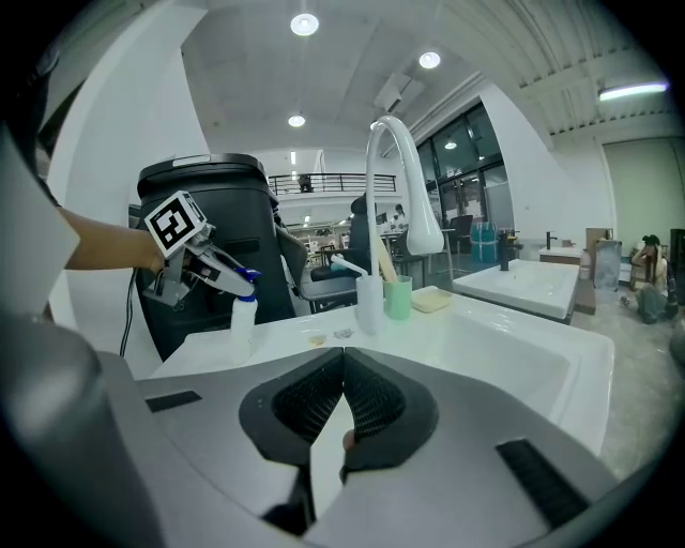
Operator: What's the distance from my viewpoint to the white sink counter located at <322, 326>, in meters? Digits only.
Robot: 0.359
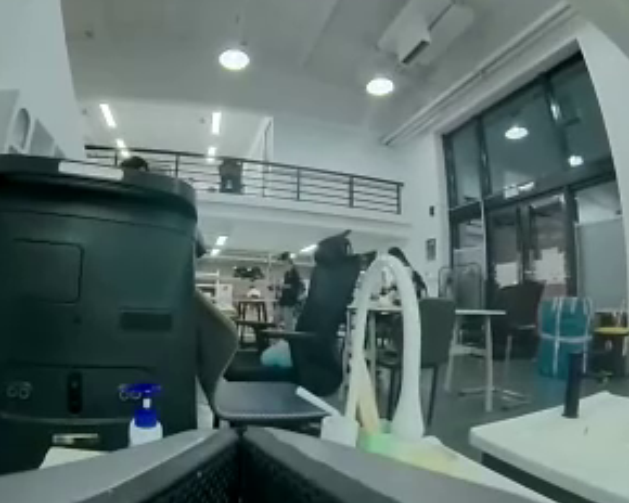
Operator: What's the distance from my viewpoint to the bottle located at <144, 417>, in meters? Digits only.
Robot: 0.350
